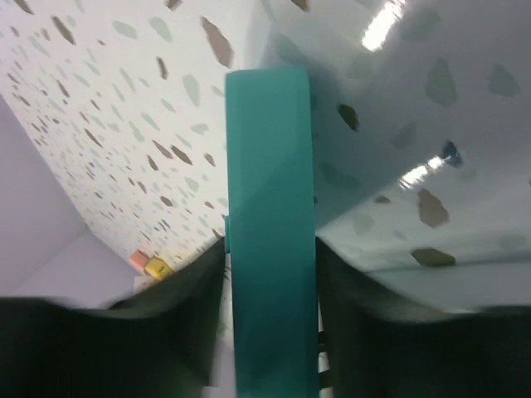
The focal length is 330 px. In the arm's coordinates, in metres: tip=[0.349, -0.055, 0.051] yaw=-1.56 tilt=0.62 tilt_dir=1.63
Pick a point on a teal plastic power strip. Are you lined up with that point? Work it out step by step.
Teal plastic power strip: pixel (271, 225)
Where the gripper would land, going straight down: (320, 182)
Offset right in the image ≈ 0.008 m, after correcting for the viewing angle (in raw pixels, the point is left of the landing spot)
Offset up in the image ≈ 0.032 m, after correcting for the viewing angle (in raw pixels, the point is below the landing spot)
Image right, in the arm's axes = (cos(yaw), sin(yaw)) = (cos(-1.56), sin(-1.56)) = (0.011, -1.000)
Image up, in the arm's axes = (-sin(yaw), cos(yaw)) = (1.000, 0.011)
Move = offset right × image right + offset up × image up = 0.008 × (0.011, -1.000) + 0.032 × (1.000, 0.011) = (0.032, -0.008) m
Target = tip + move = (0.349, -0.055) + (0.032, -0.008) = (0.381, -0.063) m
Length of the move = √(0.032² + (-0.008)²) = 0.033 m
Lined up (within 0.02 m)? 0.033 ≥ 0.02, so no
